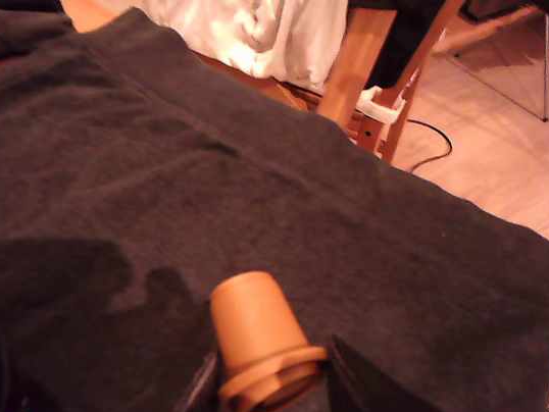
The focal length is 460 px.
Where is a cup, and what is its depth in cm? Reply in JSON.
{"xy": [271, 361], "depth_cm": 10.9}
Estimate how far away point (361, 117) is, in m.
0.856
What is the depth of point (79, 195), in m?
0.292
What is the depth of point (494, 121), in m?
1.535
